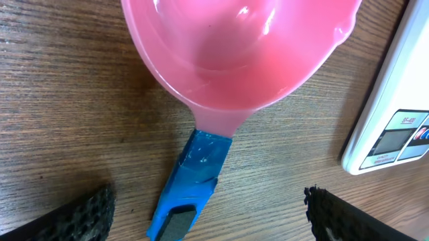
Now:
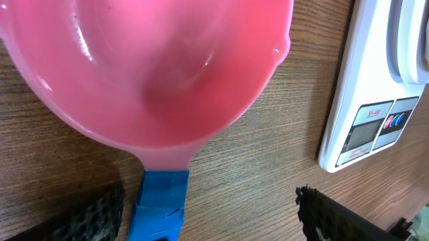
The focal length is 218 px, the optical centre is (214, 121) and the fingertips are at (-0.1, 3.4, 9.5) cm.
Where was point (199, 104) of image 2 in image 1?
[250, 76]
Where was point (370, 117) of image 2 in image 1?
[403, 124]
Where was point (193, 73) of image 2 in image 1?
[245, 45]
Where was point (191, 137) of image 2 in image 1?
[242, 104]
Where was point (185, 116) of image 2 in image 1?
[235, 85]
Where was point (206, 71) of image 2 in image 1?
[259, 45]
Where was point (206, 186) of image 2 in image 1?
[234, 165]
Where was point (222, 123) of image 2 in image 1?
[273, 96]
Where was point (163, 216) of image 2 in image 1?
[198, 182]
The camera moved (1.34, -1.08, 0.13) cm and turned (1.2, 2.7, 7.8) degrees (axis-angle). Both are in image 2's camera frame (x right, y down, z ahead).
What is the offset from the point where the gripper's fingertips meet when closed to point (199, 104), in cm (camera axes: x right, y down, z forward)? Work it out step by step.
Match in image 1: (250, 76)
Lens distortion: small
Without the rotation = (250, 76) rotated by (-1.2, -2.7, -7.8) degrees = (233, 77)
Disparity in x = 233 - 199 = 34 px
Pixels from centre = 233 - 214 = 19 px
Depth = (focal length * move right - pixels from centre * move ahead) / disparity = (218 * 1.34 - 19 * 0.13) / 34 = (292.12 - 2.47) / 34 = 289.65 / 34 = 8.5 cm
Right of the camera = (x - centre x) * depth / focal length = (199 - 214) * 8.5 / 218 = -0.6 cm
Down from the camera = (y - centre y) * depth / focal length = (104 - 121) * 8.5 / 218 = -0.7 cm
Offset = (right, down, depth) - fingertips = (-0.6, -0.7, 8.5) - (-0.1, 3.4, 9.5) = (-0.5, -4.1, -1.0) cm
Is that point where the fingertips would close? no
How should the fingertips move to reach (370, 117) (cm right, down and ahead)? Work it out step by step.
Match in image 1: (403, 124)
Lens distortion: small
Without the rotation = (403, 124) rotated by (-1.2, -2.7, -7.8) degrees = (385, 104)
Disparity in x = 385 - 370 = 15 px
Pixels from centre = 385 - 214 = 171 px
Depth = (focal length * move right - pixels from centre * move ahead) / disparity = (218 * 1.34 - 171 * 0.13) / 15 = (292.12 - 22.23) / 15 = 269.89 / 15 = 18.0 cm
Right of the camera = (x - centre x) * depth / focal length = (370 - 214) * 18.0 / 218 = 12.9 cm
Down from the camera = (y - centre y) * depth / focal length = (117 - 121) * 18.0 / 218 = -0.3 cm
Offset = (right, down, depth) - fingertips = (12.9, -0.3, 18.0) - (-0.1, 3.4, 9.5) = (13.0, -3.7, 8.5) cm
Is that point where the fingertips would close? no
